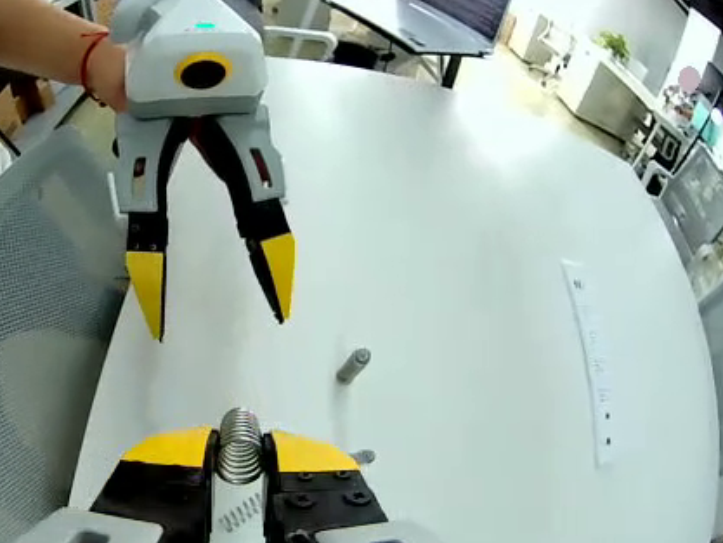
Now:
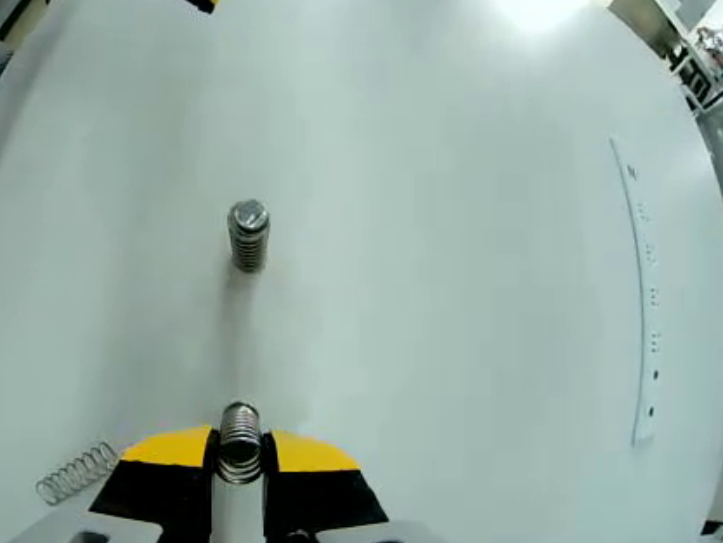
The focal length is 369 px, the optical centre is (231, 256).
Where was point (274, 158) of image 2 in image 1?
[352, 320]
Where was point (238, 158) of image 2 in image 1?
[332, 320]
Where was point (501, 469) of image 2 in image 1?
[495, 483]
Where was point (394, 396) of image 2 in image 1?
[425, 444]
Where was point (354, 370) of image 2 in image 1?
[403, 432]
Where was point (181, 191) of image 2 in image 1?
[302, 340]
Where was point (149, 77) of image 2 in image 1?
hidden
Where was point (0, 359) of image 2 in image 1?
hidden
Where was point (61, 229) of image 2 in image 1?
[228, 361]
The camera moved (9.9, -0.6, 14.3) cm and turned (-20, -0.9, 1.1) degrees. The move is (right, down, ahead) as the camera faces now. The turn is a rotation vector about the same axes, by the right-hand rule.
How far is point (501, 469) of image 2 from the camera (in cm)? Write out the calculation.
Same point in image 1: (495, 483)
Lens distortion: too large to triangulate
Estimated depth ≈ 14.7 cm
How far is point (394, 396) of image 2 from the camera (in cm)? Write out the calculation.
Same point in image 1: (425, 444)
Lens distortion: too large to triangulate
Estimated depth ≈ 16.5 cm
